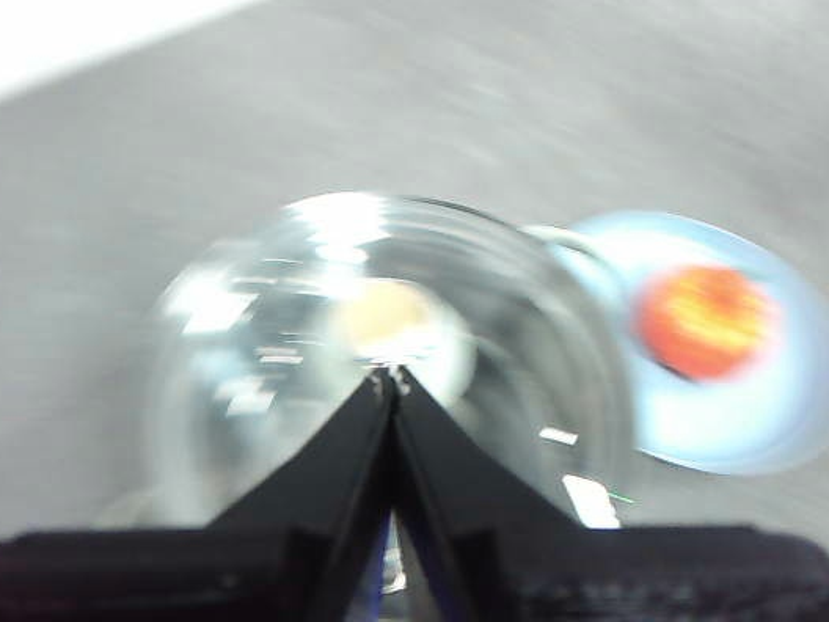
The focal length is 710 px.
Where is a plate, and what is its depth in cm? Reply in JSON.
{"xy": [803, 388], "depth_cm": 48.6}
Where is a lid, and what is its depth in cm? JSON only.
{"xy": [270, 341], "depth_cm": 39.6}
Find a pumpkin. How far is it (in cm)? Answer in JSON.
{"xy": [707, 316], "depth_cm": 46.1}
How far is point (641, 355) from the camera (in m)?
0.51
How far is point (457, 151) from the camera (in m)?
0.65
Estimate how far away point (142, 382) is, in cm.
51.3
